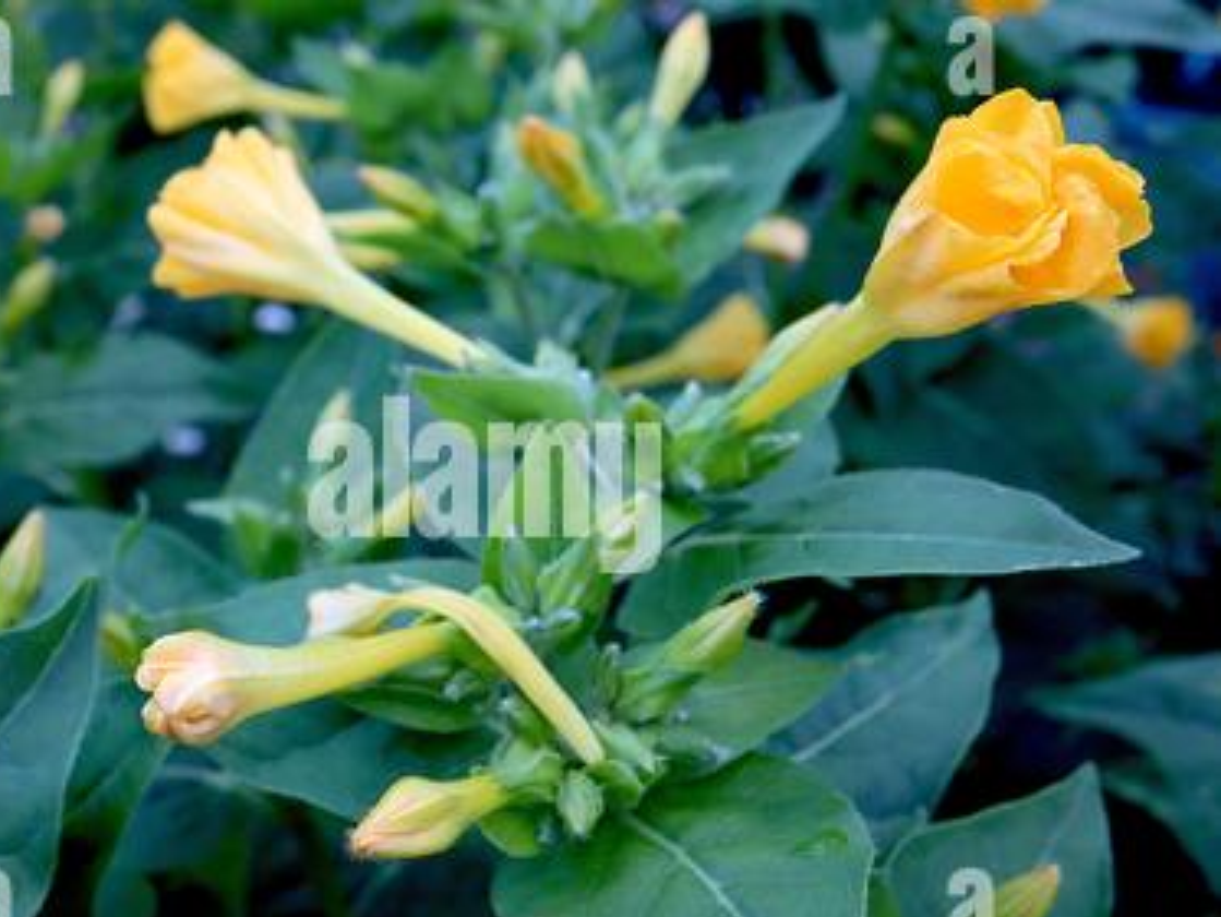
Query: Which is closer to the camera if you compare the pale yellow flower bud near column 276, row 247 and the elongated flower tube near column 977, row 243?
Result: elongated flower tube
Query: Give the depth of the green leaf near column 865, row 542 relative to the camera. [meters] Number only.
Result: 0.327
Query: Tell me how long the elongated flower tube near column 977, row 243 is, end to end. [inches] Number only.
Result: 1.7
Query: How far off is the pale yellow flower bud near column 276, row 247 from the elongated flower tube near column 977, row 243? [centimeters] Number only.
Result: 9.0
